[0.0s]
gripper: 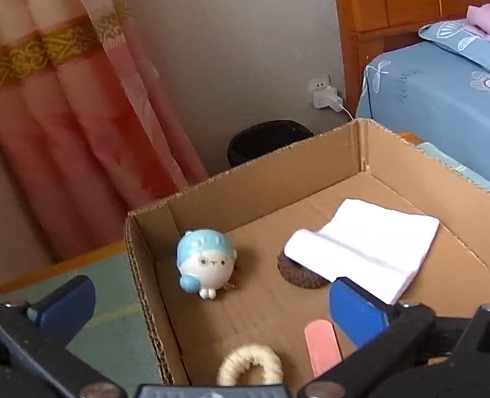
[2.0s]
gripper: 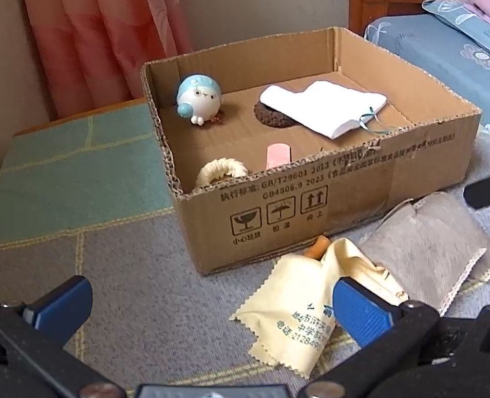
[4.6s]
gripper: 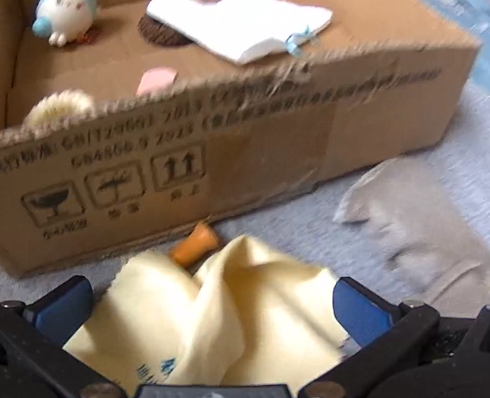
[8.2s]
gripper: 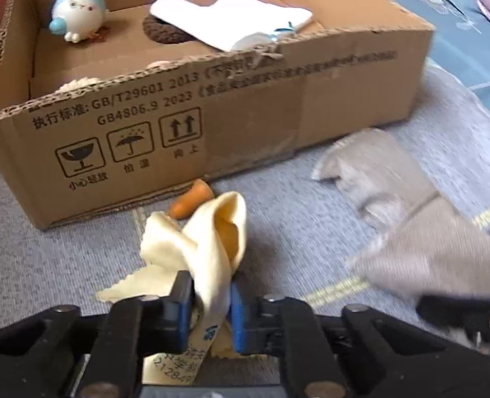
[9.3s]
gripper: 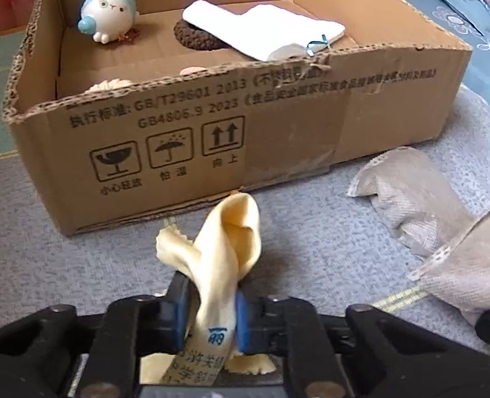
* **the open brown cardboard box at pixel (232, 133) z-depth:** 16.9 centimetres.
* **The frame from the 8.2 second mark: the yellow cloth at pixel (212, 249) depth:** 13.6 centimetres.
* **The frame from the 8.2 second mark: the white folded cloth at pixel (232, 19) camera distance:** 27.1 centimetres.
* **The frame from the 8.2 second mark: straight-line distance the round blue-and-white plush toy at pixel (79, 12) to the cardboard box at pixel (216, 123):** 17.8 centimetres.
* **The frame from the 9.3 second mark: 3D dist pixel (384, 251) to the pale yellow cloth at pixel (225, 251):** 9.8 centimetres.
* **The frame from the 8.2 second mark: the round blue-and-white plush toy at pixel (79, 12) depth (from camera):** 25.7 centimetres.
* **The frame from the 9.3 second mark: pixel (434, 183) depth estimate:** 20.1 centimetres.
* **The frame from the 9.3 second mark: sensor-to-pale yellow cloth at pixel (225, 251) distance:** 13.7 centimetres.
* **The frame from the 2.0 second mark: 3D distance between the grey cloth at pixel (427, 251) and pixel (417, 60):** 83.1 centimetres.
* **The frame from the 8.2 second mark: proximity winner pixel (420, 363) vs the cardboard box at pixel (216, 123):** Pixel (420, 363).
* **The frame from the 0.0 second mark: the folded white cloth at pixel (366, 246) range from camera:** 29.7 centimetres.
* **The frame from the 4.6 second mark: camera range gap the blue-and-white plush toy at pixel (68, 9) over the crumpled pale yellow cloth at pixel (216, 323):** 9.9 centimetres.
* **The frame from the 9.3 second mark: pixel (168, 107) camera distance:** 14.5 centimetres.
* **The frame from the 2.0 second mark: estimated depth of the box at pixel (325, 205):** 26.0 centimetres.
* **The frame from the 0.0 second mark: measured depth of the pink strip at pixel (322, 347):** 24.3 centimetres.
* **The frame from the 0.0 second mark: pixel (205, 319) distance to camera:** 28.5 centimetres.
